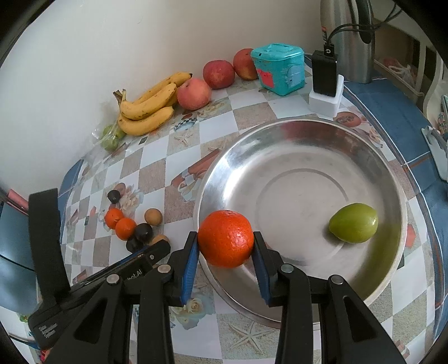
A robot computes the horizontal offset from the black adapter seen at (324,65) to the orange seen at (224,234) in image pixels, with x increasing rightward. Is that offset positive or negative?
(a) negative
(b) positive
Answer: a
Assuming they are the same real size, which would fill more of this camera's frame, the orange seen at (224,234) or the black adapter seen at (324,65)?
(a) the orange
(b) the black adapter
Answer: a
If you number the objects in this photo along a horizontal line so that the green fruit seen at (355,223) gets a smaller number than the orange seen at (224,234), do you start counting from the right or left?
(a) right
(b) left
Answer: a
